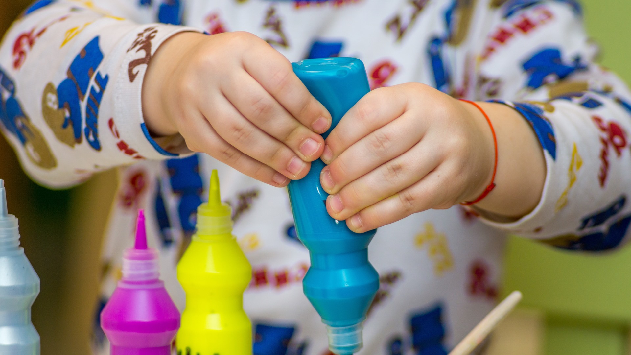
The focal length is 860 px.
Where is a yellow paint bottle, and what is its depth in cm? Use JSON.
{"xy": [214, 285], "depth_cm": 38.3}
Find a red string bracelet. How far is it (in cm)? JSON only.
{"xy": [495, 164], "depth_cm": 44.5}
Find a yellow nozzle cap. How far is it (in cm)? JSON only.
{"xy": [214, 211], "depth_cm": 39.3}
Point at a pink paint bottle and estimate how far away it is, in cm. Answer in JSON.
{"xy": [140, 304], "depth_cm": 37.8}
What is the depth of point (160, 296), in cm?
38.4
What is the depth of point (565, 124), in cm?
50.6
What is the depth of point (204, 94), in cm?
39.2
